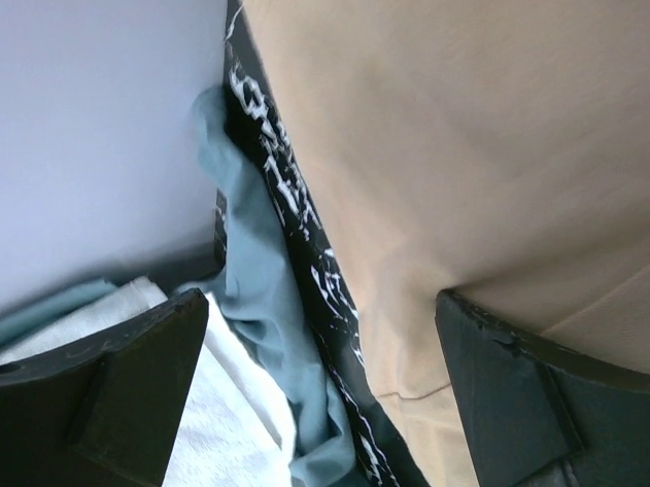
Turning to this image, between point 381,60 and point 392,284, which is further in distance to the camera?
point 392,284

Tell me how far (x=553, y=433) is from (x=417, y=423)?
0.382ft

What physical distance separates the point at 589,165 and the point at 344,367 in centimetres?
20.1

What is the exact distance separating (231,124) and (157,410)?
0.20 m

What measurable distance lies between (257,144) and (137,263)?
207 millimetres

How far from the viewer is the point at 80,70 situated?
19.8 cm

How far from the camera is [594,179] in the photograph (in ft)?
0.30

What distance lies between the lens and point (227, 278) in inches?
11.66

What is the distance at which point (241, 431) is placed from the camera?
35.0 cm

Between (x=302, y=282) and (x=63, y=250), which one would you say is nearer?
(x=302, y=282)

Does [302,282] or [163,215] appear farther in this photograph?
[163,215]

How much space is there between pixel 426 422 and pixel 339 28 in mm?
160

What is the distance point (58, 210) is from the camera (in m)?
0.27

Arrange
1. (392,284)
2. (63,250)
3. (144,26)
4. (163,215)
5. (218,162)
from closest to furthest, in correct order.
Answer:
(392,284) < (144,26) < (218,162) < (63,250) < (163,215)

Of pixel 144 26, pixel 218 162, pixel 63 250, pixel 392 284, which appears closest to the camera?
pixel 392 284

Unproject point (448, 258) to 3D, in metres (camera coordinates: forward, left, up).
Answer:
(0.131, -0.040, -0.005)

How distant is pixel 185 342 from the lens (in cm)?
12.7

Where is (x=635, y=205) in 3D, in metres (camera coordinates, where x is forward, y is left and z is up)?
(0.088, -0.069, 0.008)

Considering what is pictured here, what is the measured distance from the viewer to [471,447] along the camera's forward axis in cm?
11.5

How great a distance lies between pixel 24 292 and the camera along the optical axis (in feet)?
1.04

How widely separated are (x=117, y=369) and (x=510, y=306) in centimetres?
10.8

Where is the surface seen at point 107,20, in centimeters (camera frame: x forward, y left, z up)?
(18.6, 10.1, 10.4)

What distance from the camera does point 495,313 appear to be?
0.13 m
